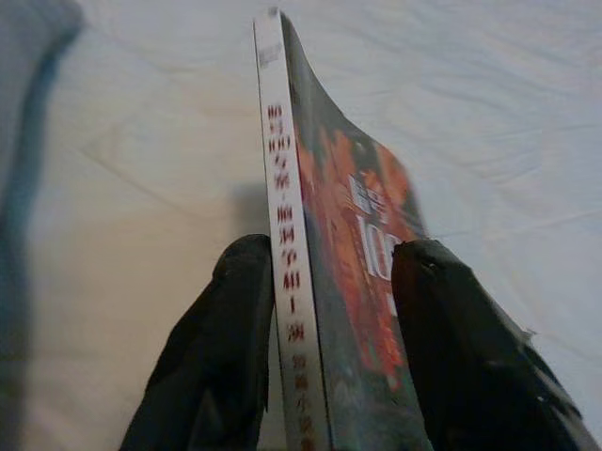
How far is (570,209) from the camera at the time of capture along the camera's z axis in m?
0.236

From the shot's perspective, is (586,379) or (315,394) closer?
(315,394)

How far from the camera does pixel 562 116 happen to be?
28.1cm

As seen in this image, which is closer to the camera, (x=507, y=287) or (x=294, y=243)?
(x=294, y=243)

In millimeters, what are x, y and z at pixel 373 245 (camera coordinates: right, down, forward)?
(30, 7, 168)

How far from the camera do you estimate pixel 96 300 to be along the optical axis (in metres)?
0.162

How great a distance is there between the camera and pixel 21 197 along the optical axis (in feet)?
0.578

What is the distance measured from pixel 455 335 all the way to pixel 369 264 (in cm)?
9.2

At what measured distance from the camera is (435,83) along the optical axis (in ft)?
0.906

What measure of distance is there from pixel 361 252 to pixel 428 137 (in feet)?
0.424

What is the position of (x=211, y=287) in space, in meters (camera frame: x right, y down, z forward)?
(-0.018, 0.011, 0.074)

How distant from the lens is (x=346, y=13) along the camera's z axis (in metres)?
0.301

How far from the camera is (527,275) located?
208 mm

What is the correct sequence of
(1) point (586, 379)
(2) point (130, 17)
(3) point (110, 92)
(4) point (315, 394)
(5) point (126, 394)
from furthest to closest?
1. (2) point (130, 17)
2. (3) point (110, 92)
3. (1) point (586, 379)
4. (5) point (126, 394)
5. (4) point (315, 394)

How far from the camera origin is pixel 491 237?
8.53 inches

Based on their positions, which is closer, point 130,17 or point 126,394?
point 126,394

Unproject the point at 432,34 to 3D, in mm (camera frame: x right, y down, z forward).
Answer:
(103, -159, 307)

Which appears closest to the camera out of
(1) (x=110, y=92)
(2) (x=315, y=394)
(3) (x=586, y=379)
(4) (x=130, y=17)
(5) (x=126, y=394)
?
(2) (x=315, y=394)

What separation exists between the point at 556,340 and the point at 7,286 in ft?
0.840

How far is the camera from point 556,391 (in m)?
0.060

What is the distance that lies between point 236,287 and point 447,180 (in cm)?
19.1

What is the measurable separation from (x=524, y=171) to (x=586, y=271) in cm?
7.0

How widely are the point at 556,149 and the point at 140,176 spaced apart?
26.8 centimetres
